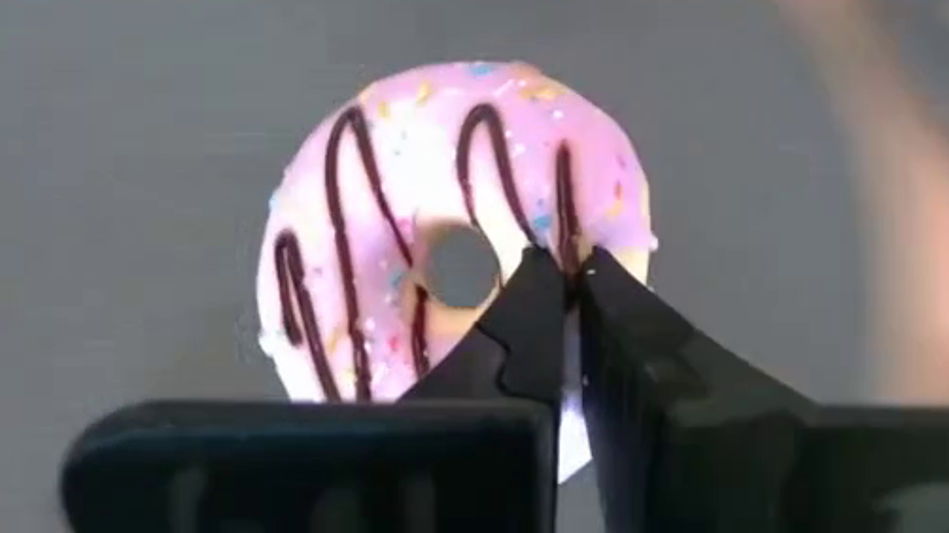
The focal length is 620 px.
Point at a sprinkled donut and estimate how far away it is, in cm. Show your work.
Pixel: (465, 144)
Opposite edges: (257, 300), (619, 129)
Span in the image = √((619 − 257)² + (300 − 129)²) = 400 px
True span ≈ 7.6 cm
Distance from the camera = focal length × true span / span in the image = 620 × 7.6 / 400 = 11.8 cm
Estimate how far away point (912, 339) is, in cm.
19.6
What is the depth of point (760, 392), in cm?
6.1
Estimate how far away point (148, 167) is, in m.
0.208
